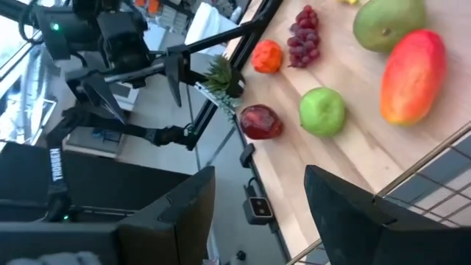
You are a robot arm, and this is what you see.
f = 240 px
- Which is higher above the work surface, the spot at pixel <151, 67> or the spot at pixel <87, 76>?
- The spot at pixel <87, 76>
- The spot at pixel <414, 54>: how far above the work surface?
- Around 58 millimeters
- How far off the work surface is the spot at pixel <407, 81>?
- Around 57 millimeters
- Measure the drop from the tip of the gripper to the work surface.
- Around 263 millimeters
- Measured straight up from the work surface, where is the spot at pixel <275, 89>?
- Around 0 millimeters
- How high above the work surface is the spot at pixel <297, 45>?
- Around 36 millimeters
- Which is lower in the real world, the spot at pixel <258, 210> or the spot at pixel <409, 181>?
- The spot at pixel <258, 210>
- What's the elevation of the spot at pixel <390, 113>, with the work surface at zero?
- Around 53 millimeters
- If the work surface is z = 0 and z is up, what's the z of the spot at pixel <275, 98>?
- Around 0 millimeters
